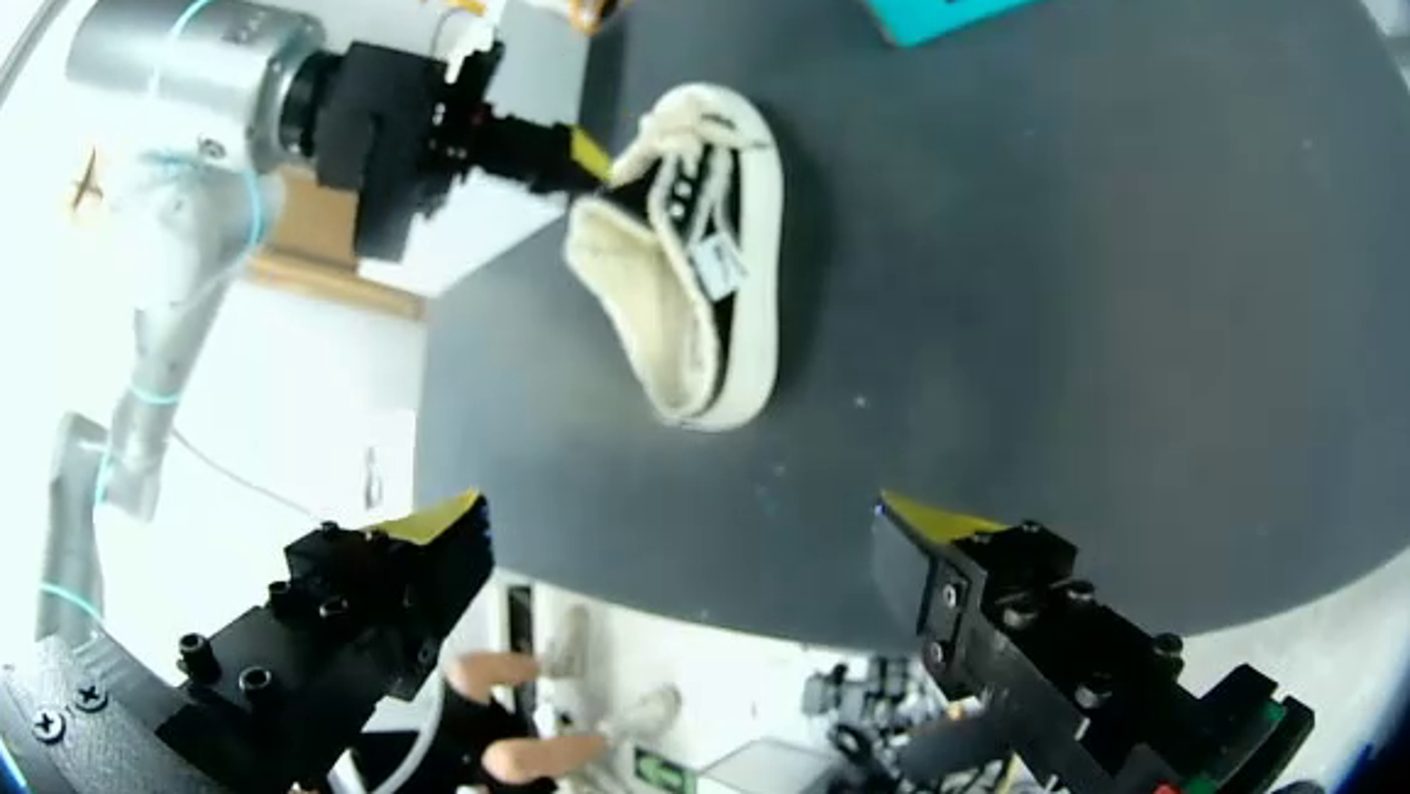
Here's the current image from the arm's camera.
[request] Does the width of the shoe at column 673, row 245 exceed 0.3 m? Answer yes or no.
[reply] No.
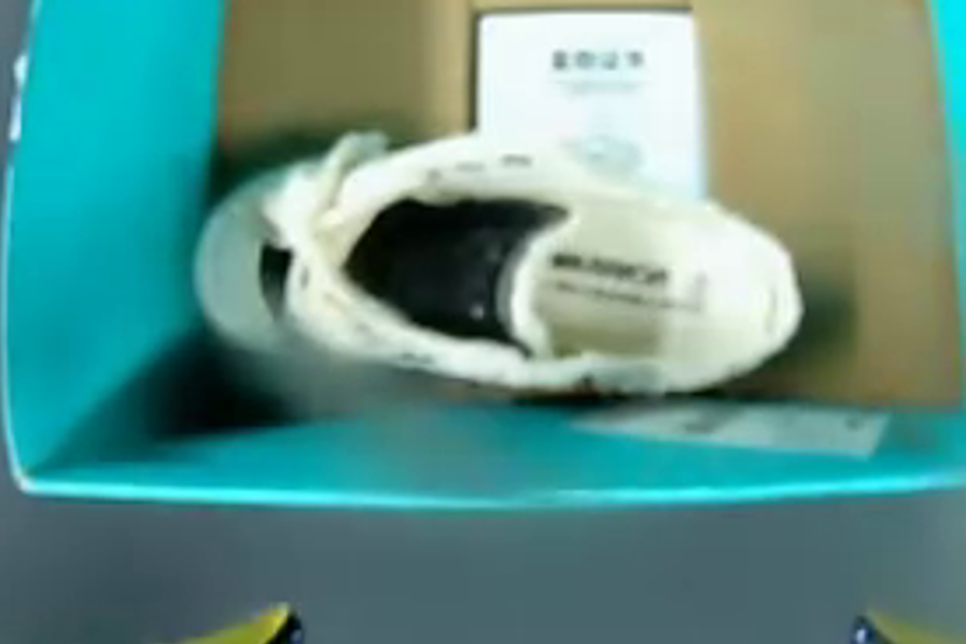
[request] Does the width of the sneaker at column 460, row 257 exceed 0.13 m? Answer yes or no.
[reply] No.
